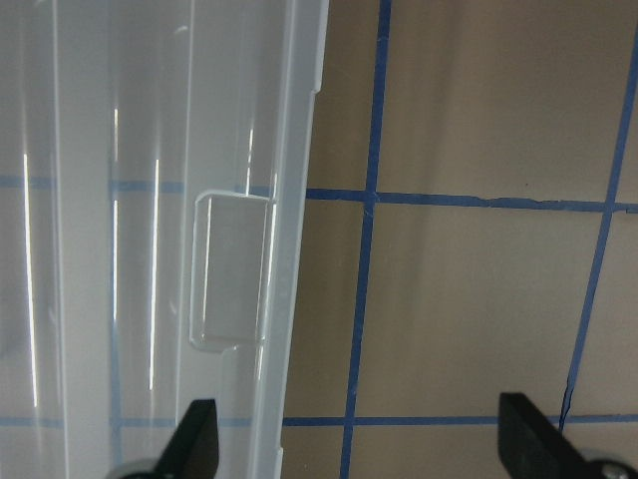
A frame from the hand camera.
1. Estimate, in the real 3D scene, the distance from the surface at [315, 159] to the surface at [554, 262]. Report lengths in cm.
26.4 cm.
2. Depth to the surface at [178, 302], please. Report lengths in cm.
44.0 cm.
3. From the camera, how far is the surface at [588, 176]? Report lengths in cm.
44.6 cm.
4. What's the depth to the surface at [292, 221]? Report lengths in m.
0.242 m.
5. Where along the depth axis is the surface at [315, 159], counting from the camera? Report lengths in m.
0.418 m.
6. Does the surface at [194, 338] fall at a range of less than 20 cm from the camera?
No.
